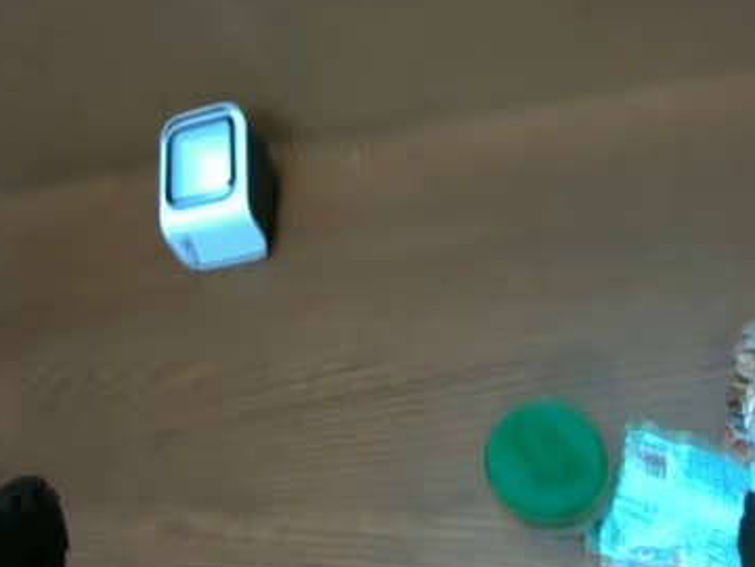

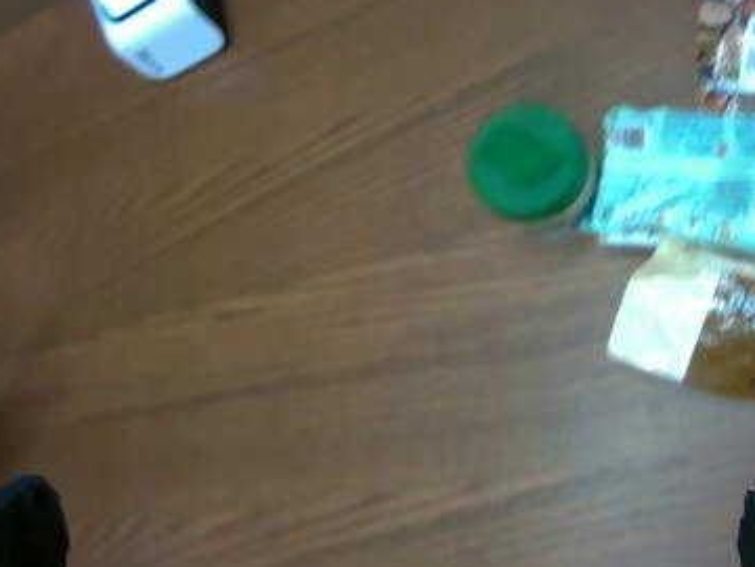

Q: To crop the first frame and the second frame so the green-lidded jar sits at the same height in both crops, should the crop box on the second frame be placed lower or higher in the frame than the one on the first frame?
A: higher
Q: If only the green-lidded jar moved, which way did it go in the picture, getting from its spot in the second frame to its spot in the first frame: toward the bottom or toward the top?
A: toward the bottom
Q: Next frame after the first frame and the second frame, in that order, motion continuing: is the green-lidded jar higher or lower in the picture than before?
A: higher
